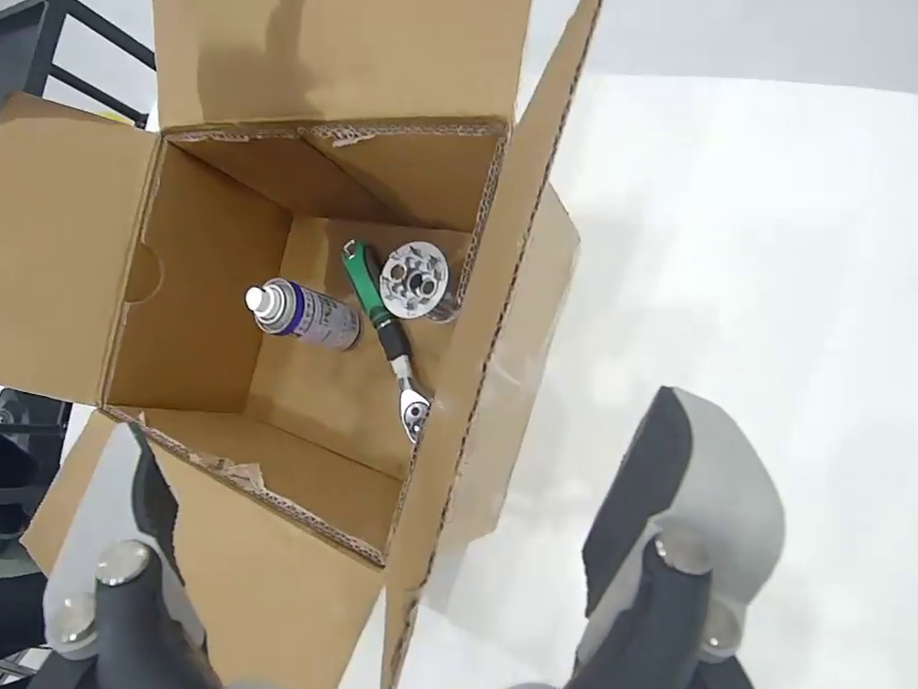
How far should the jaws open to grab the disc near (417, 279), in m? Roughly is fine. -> 0.06 meters
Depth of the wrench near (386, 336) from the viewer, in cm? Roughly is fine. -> 42 centimeters
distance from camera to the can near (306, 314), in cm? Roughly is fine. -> 40 centimeters
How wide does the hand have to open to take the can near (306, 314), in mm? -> 41 millimeters
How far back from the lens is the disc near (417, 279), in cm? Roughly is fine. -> 38 centimeters
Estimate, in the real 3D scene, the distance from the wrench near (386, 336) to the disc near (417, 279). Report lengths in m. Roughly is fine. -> 0.06 meters
